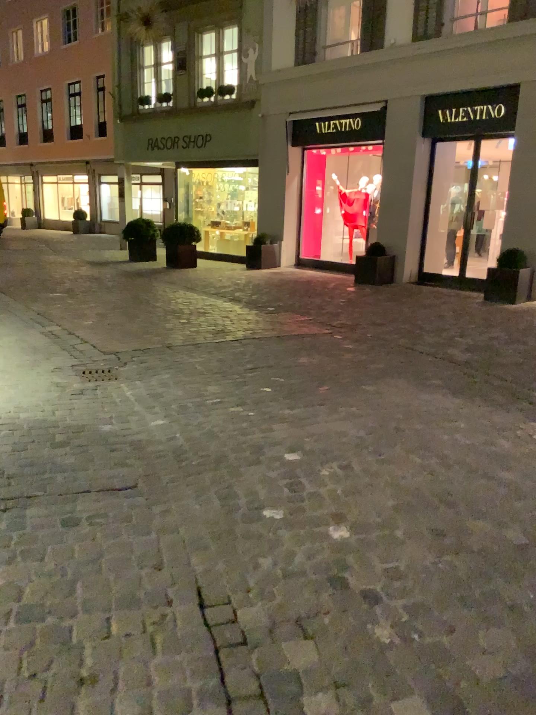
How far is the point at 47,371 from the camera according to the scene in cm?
446

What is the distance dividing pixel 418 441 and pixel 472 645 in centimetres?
162

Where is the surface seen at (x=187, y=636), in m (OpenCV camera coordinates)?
(-0.25, 0.88, 1.82)

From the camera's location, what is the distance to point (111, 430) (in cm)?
339

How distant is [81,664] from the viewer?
5.52 feet

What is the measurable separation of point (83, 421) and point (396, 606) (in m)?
2.19

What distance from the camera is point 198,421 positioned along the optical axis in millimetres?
3572

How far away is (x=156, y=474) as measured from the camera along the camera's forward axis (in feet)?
9.41

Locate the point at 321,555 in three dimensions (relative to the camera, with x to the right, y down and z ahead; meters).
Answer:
(0.21, 0.78, 2.24)

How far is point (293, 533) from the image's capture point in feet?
7.87

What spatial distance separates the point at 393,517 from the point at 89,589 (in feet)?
4.14

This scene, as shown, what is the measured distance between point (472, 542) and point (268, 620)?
940 mm

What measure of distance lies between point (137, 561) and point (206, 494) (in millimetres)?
577

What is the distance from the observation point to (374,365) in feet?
16.1

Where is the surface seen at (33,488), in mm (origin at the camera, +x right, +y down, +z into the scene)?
(-1050, 626, 2652)

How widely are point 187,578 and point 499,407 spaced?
270cm

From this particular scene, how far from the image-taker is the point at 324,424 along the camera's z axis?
11.7 ft

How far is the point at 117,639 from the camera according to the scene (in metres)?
1.79

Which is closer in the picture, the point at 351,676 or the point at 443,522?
the point at 351,676
